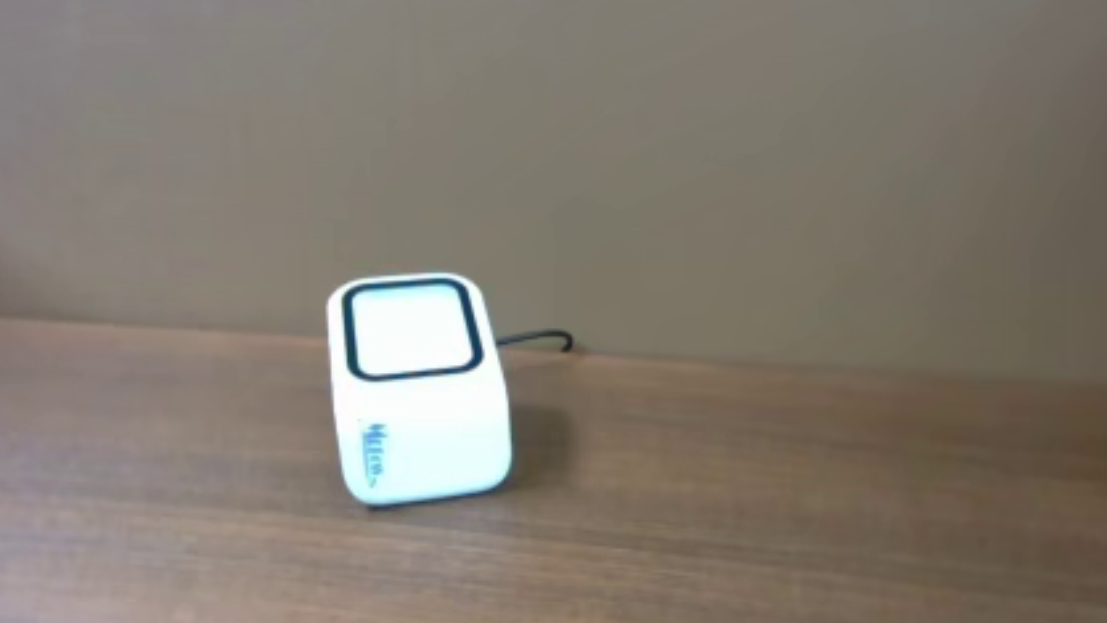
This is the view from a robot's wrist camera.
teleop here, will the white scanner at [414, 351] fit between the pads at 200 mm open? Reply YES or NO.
YES
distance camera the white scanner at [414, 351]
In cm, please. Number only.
47
